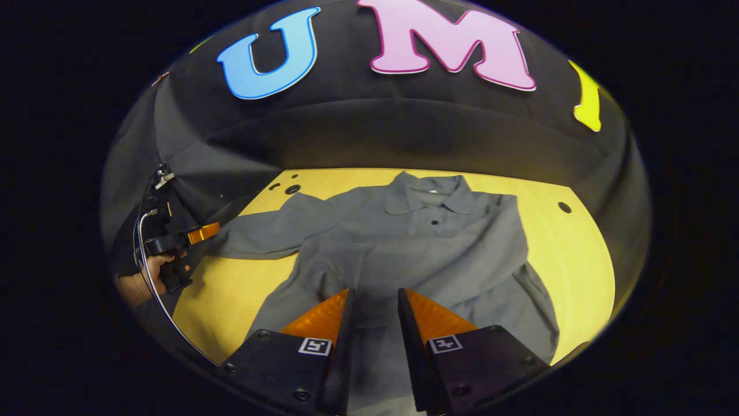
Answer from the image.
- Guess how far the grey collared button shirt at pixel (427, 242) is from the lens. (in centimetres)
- 33.3 cm.
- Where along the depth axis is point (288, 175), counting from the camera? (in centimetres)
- 63.4 cm.
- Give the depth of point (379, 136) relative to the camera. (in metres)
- 0.447 m.
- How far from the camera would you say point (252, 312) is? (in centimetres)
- 26.9 cm.
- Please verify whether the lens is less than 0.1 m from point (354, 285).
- No.
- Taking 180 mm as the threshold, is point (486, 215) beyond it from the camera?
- Yes.
